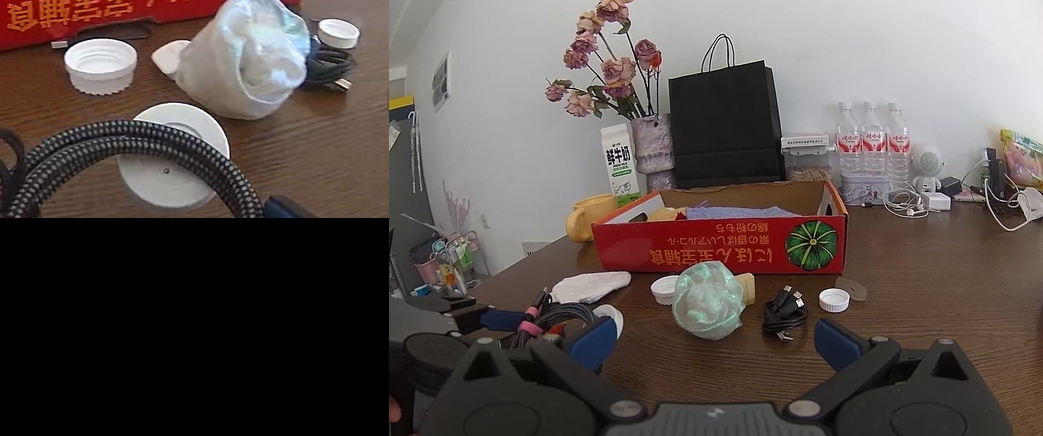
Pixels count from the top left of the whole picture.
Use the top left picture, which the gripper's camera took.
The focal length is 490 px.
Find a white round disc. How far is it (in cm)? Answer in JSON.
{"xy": [164, 184], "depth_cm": 15.8}
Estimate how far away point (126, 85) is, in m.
0.283
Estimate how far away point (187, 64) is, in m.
0.249
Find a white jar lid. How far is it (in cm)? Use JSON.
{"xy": [101, 64], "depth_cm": 27.7}
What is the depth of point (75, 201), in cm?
20.8
